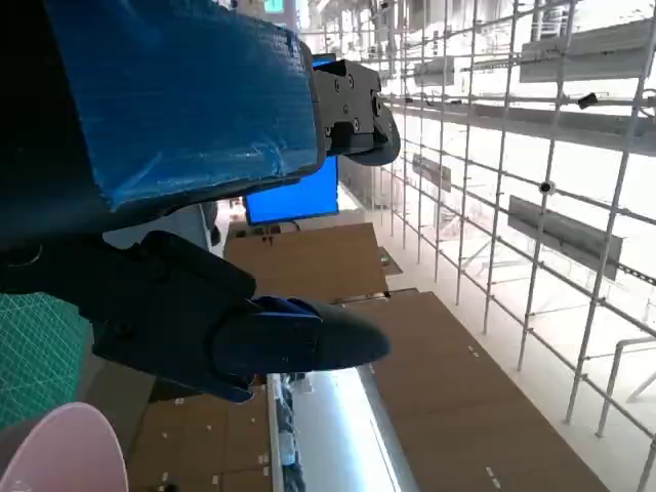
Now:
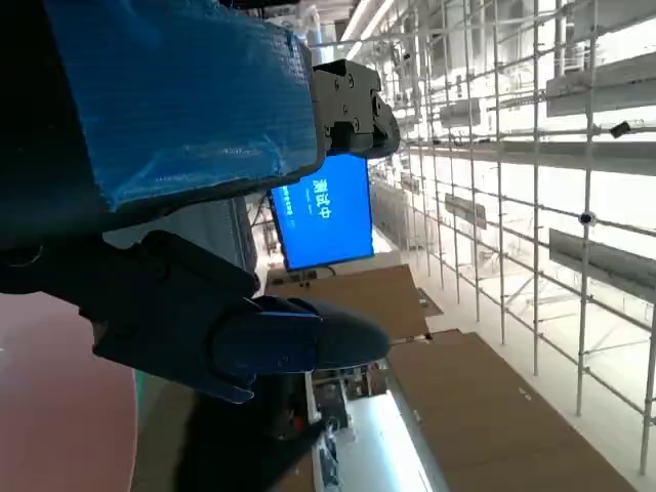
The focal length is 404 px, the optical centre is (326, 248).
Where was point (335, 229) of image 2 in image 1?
[302, 187]
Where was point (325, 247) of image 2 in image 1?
[289, 202]
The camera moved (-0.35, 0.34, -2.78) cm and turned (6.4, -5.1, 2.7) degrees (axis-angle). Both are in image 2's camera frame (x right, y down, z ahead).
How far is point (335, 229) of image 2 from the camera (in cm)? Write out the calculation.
Same point in image 1: (302, 187)
Lens distortion: small
Without the rotation = (302, 187) rotated by (-6.4, 5.1, -2.7) degrees = (336, 233)
Parallax in y = 233 − 229 = 4 px, too small to triangulate
Depth by eye ≈ 143.1 cm
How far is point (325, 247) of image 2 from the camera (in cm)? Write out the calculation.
Same point in image 1: (289, 202)
Lens distortion: small
Without the rotation = (289, 202) rotated by (-6.4, 5.1, -2.7) degrees = (324, 248)
Parallax in x = 324 − 325 = -1 px, too small to triangulate
Depth by eye ≈ 146.8 cm
